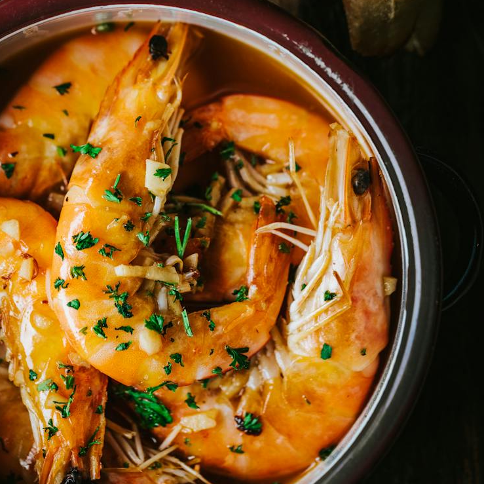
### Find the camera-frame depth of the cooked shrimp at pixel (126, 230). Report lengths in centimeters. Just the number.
33.2

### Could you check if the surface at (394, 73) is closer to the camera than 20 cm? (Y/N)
N.

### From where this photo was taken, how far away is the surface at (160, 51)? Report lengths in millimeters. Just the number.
343

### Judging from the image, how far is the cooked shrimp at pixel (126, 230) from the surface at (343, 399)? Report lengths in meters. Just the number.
0.078

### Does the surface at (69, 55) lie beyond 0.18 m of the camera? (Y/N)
Y.

